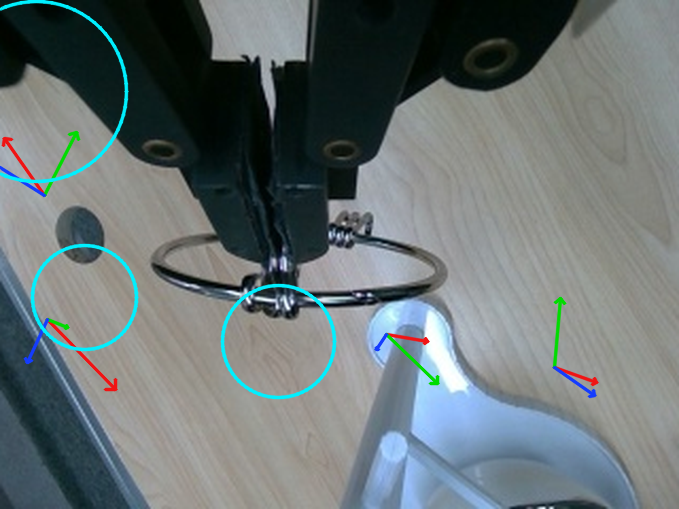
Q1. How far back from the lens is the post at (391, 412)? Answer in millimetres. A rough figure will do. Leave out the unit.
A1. 209

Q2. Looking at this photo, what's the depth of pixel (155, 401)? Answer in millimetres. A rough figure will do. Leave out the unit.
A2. 397

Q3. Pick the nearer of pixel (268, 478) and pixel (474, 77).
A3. pixel (474, 77)

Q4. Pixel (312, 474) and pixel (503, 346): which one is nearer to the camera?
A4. pixel (503, 346)

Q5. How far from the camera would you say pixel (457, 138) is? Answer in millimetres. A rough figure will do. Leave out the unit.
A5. 301

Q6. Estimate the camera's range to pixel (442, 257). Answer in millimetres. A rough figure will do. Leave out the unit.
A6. 317

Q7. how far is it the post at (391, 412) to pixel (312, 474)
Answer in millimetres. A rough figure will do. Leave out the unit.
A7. 202

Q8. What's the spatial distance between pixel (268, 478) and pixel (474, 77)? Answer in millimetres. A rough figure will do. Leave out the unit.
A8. 395

